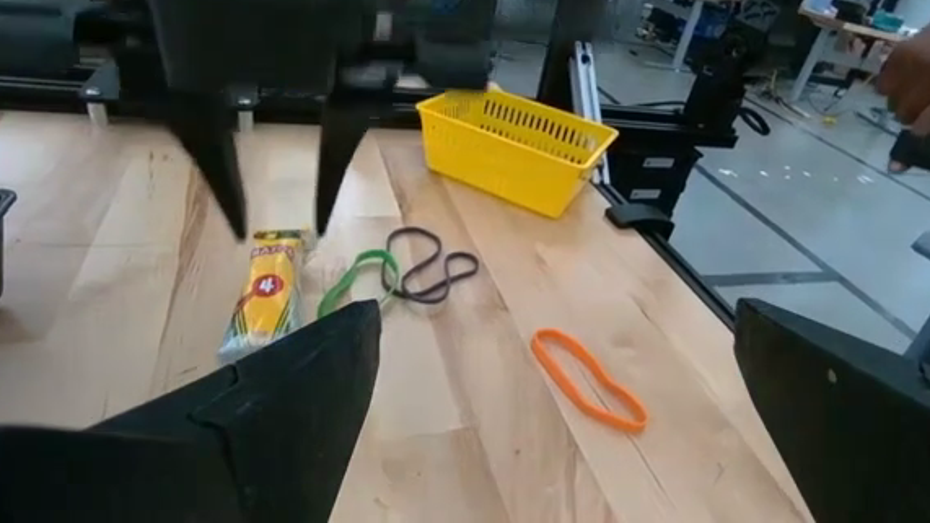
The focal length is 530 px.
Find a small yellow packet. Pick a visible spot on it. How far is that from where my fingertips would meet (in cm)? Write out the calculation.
Where the fingertips would meet: at (563, 326), depth ≈ 11.0 cm
Small yellow packet: at (269, 310), depth ≈ 25.1 cm
Forward = object depth − fingertip depth = 25.1 − 11.0 = 14.1 cm
Right of the fingertips ≈ -12.7 cm
Down from the fingertips ≈ 1.7 cm
Straight-line distance = √(forward² + right² + down²) = √(14.1² + (-12.7)² + 1.7²) = 19.1 cm
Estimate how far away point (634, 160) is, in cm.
64.7
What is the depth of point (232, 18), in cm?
14.6
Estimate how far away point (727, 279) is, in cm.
202.1
